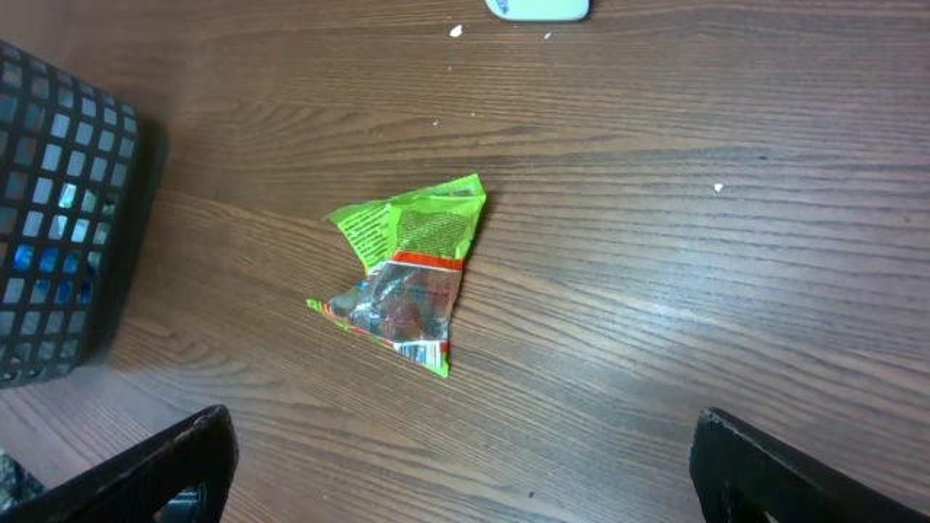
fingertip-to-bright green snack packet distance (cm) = 28.7
